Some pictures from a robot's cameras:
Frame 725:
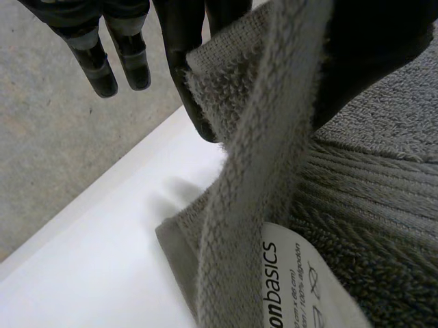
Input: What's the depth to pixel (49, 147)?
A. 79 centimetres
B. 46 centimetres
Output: B
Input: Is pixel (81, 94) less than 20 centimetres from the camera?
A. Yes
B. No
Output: B
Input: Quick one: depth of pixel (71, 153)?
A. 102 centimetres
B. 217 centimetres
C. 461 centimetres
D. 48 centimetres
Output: D
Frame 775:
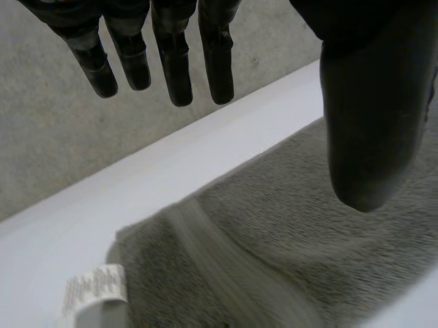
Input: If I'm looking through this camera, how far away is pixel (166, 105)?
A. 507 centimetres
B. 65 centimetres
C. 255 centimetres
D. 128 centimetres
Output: B
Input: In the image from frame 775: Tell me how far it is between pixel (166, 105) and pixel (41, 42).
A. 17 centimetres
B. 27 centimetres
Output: B
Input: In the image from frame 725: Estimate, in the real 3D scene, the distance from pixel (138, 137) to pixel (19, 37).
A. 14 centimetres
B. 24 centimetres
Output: B
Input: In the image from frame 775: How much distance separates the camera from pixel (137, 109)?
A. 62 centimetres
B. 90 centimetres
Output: A
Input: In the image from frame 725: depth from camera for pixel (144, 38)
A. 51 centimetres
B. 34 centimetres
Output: A
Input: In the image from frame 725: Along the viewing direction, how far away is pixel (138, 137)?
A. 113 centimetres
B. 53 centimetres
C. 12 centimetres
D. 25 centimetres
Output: B
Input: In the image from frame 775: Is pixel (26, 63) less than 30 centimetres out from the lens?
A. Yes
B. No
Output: B
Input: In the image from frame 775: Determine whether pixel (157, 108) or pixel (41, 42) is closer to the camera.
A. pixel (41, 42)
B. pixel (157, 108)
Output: A
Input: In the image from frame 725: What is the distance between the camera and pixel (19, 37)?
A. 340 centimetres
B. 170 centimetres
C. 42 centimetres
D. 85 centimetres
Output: C
